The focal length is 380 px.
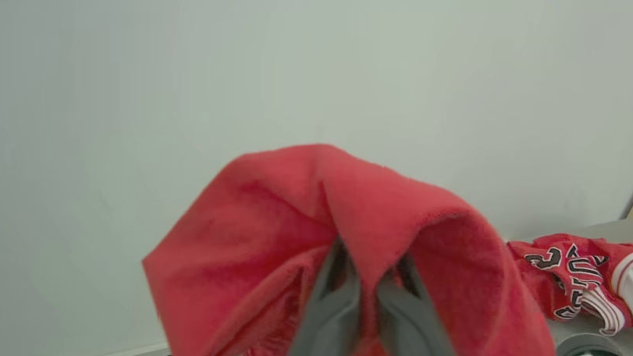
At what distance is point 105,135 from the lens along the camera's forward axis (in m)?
0.525

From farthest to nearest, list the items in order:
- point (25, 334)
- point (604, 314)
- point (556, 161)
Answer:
point (556, 161) → point (25, 334) → point (604, 314)

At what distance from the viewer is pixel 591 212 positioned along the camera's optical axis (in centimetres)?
131.7

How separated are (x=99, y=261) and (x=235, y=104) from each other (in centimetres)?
30.6

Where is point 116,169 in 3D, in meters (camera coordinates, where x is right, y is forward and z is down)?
(-0.272, 0.549, -0.012)

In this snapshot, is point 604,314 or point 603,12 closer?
point 604,314

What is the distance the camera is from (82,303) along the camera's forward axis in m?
0.611

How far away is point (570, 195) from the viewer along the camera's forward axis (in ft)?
3.860

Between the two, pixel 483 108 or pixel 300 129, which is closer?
pixel 300 129

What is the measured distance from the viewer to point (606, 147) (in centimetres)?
115.1

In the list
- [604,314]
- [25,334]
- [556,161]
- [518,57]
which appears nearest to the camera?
[604,314]

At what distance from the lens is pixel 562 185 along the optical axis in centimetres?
111.9

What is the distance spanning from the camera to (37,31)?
0.448 m

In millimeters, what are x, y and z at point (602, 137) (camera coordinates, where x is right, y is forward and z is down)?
(895, 1118, -127)

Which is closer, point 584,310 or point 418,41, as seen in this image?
point 584,310

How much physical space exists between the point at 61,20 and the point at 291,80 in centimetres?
29.0

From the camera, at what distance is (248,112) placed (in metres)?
0.596

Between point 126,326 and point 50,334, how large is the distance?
105 millimetres

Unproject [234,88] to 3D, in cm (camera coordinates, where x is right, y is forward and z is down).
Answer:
(-11.9, 57.1, -12.9)

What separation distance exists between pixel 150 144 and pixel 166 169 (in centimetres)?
4.6

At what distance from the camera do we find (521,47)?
2.593ft

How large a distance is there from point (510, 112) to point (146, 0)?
761 mm

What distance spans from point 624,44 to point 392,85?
776 mm
